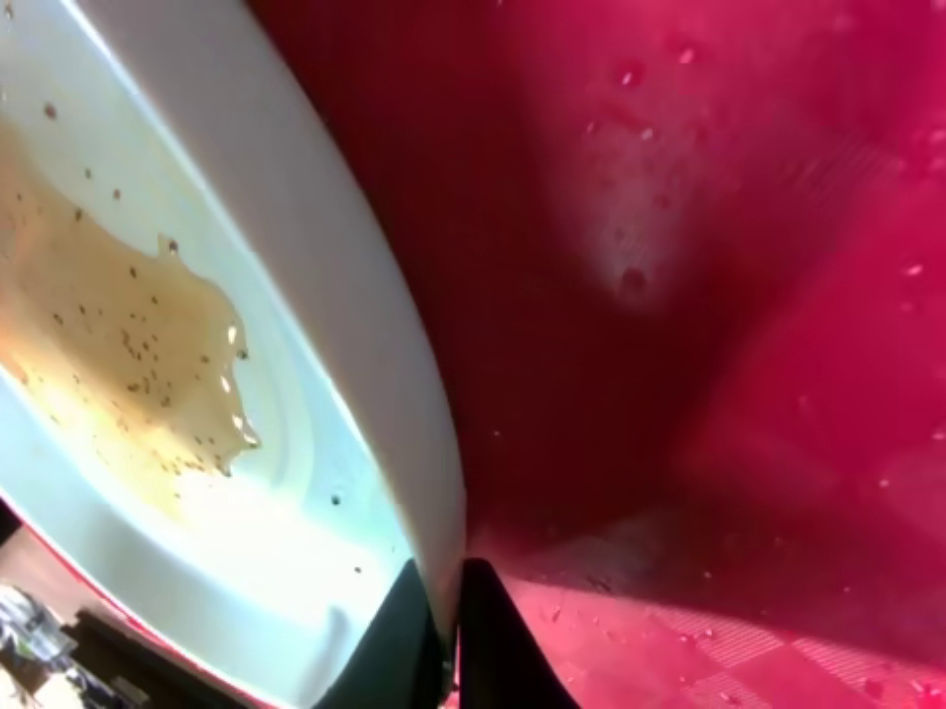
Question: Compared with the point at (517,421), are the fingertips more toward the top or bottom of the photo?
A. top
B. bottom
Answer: B

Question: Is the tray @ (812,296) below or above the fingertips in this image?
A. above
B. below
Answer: A

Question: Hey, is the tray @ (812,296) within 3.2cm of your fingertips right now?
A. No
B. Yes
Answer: A

